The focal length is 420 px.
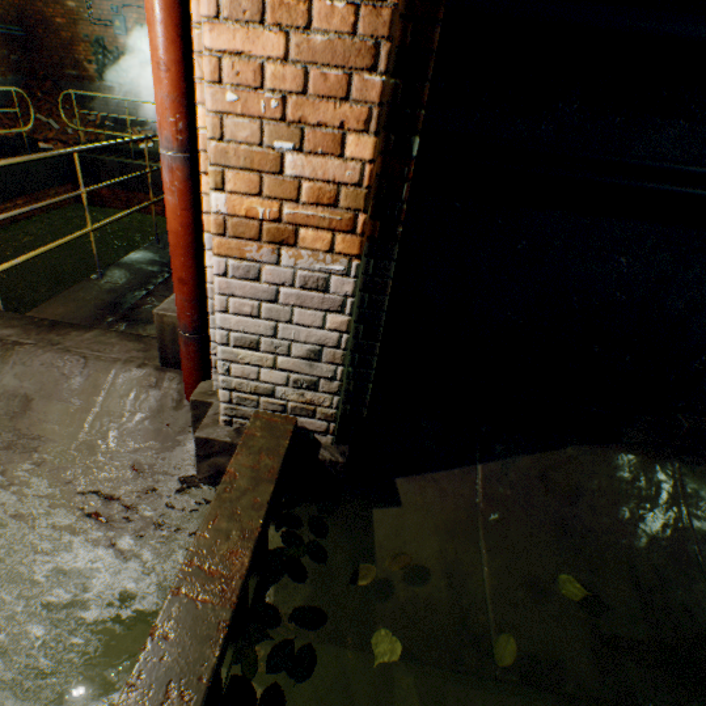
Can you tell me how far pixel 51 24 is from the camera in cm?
1018

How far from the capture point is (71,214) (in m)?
10.2

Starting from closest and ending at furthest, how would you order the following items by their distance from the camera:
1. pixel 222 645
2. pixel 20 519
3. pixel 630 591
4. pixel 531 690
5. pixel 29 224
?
1. pixel 222 645
2. pixel 531 690
3. pixel 20 519
4. pixel 630 591
5. pixel 29 224

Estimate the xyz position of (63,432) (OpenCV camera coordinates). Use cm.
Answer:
(-185, 50, 259)

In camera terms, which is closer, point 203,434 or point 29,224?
point 203,434

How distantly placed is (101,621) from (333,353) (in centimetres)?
170

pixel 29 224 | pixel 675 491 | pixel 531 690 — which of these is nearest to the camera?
pixel 531 690

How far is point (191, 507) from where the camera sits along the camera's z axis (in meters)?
2.37

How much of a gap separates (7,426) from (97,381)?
0.57m

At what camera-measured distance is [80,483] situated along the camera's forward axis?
7.84 feet

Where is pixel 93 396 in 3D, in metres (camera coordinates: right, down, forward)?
(-1.75, 0.29, 2.74)

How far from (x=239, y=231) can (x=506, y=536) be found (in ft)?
7.25

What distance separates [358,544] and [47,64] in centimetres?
1460

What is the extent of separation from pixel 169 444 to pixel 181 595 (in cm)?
133

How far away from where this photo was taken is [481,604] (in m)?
2.19

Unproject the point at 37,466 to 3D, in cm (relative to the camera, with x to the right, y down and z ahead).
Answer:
(-189, 68, 243)

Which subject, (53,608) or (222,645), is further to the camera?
(53,608)

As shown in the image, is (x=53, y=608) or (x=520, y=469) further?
(x=520, y=469)

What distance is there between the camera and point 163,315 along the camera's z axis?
8.78 feet

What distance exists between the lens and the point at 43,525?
218 centimetres

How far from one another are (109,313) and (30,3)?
11.9 m

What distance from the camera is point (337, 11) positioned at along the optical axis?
4.38 feet

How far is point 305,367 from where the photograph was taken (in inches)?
82.5
